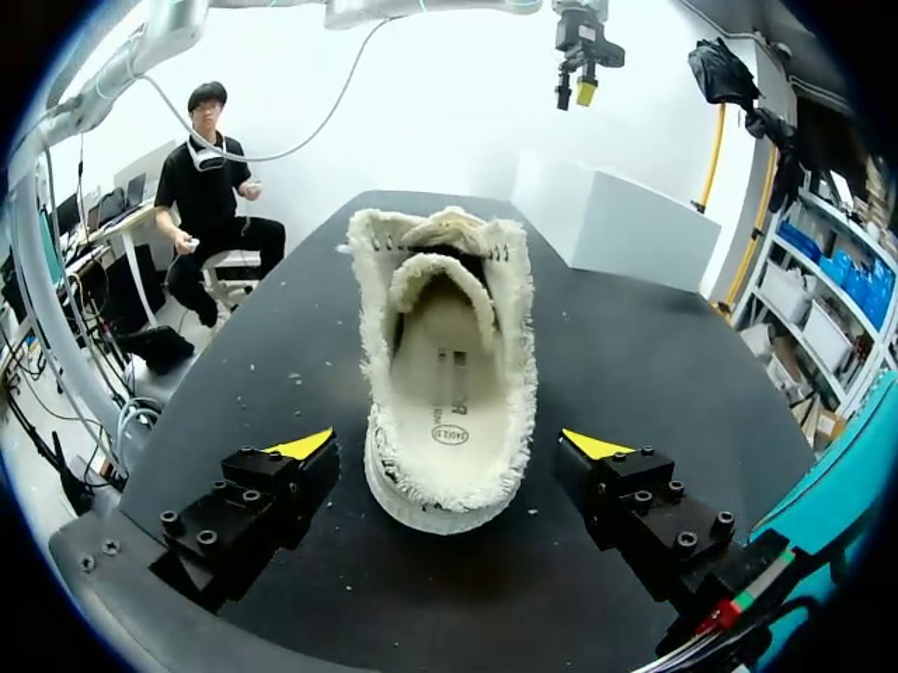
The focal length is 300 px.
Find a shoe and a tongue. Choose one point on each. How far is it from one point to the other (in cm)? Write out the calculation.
Shoe: pixel (418, 466), depth ≈ 10.4 cm
Tongue: pixel (423, 267), depth ≈ 14.4 cm
Gap in the image plane ≈ 8.3 cm
Depth gap = 14.4 − 10.4 = 4.0 cm
Straight-line distance = √(gap in the image plane² + depth gap²) = √(8.3² + 4.0²) = 9.2 cm
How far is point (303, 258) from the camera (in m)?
0.320
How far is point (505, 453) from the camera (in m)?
0.106
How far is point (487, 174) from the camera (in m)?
1.395
